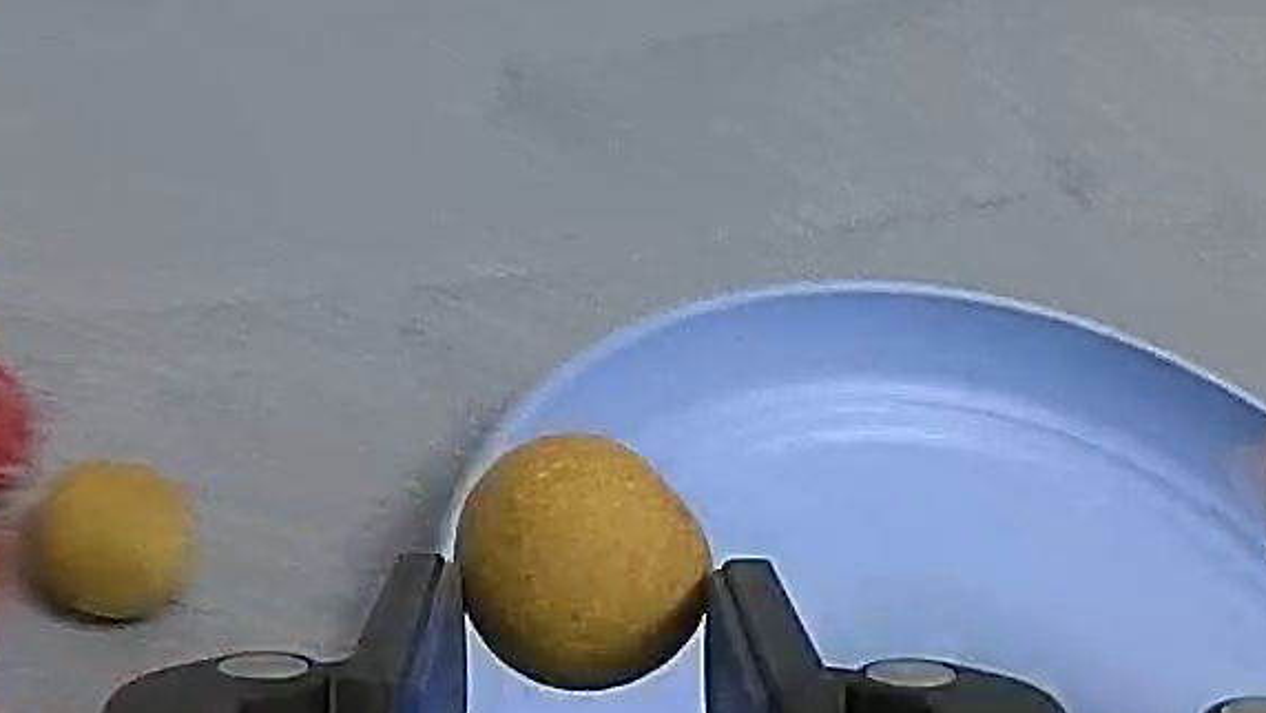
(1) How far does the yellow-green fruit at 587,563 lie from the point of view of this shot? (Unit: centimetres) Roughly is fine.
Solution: 14
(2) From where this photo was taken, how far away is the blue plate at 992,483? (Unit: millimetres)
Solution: 323
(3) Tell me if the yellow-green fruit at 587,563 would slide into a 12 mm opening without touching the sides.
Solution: No
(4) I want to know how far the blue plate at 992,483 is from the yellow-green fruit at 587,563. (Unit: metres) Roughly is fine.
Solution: 0.20
